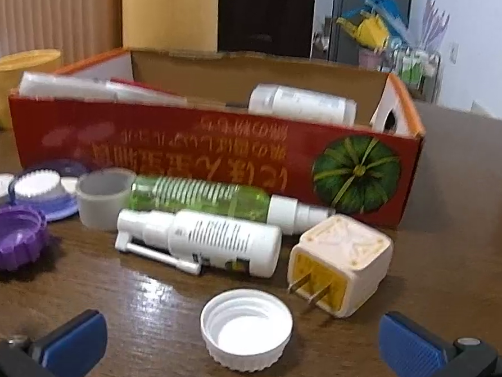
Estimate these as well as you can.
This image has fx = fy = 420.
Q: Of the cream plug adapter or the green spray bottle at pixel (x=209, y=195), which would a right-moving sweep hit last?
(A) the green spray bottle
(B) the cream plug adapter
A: B
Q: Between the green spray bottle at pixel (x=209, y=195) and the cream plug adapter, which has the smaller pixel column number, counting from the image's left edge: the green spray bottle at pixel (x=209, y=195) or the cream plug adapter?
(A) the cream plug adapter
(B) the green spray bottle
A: B
